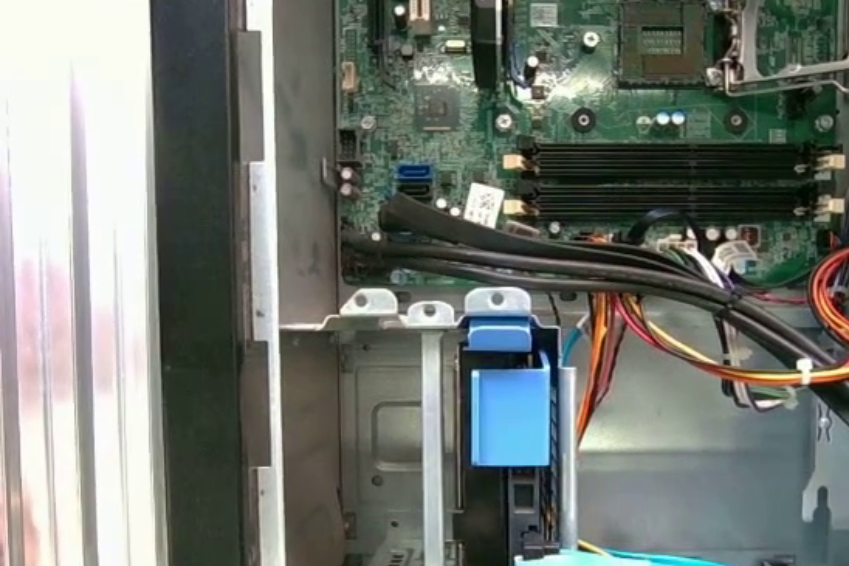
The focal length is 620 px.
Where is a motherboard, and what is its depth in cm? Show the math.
Pixel: (563, 109)
Edge pixels: (339, 98), (836, 141)
Size in the image = sqrt((836 - 339)**2 + (141 - 98)**2) = 499 px
Actual size ~ 24.5 cm
Depth = focal length * actual size / size in the image = 620 * 24.5 / 499 = 30.4 cm
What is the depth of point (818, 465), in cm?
26.5
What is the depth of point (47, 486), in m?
0.328
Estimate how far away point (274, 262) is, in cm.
15.3
